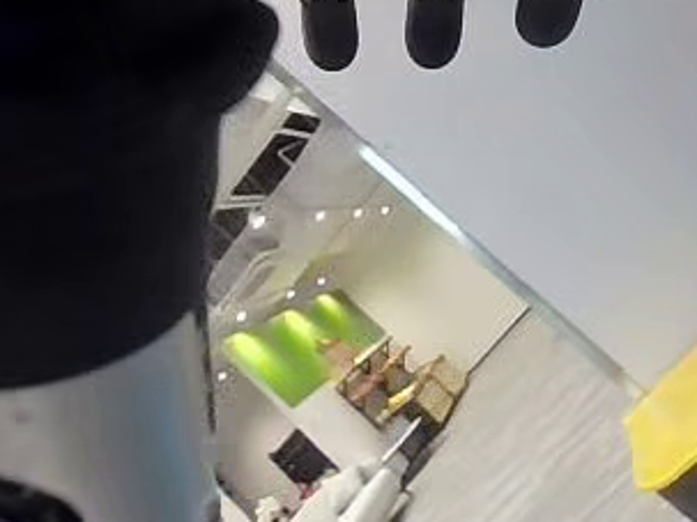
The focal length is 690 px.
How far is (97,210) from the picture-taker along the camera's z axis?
5.4 centimetres

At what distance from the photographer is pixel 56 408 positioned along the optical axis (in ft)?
0.198

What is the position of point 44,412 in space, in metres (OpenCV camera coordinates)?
(-0.026, 0.013, 0.060)

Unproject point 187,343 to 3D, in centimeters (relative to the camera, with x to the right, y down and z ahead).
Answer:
(-1.5, 0.8, 6.8)

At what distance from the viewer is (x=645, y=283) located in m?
1.495

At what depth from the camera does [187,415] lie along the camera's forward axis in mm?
69

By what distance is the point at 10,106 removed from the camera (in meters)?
0.046

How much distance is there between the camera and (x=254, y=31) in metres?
0.058

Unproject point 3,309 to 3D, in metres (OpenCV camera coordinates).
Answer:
(-0.027, 0.004, 0.055)

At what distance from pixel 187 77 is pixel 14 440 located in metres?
0.034

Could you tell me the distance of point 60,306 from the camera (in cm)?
5.7

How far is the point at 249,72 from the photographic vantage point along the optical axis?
0.060 m

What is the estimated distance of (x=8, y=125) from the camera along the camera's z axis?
0.153ft
